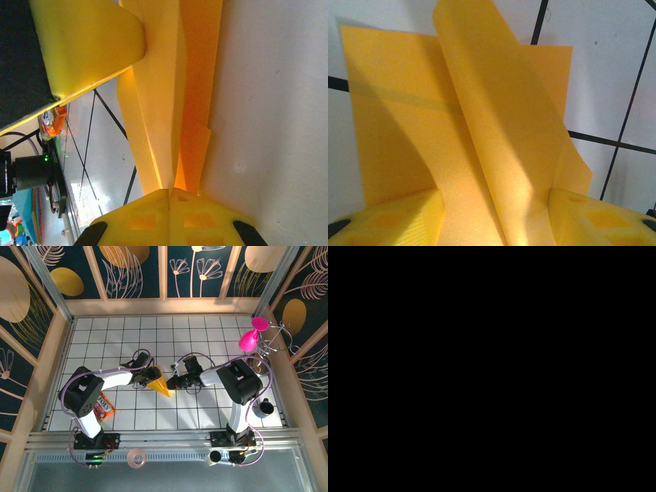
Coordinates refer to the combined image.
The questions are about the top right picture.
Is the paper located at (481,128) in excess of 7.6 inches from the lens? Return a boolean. false
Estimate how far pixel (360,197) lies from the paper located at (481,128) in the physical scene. 2.2 inches
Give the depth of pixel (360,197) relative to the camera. 3.1 inches
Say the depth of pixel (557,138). 4.4 inches
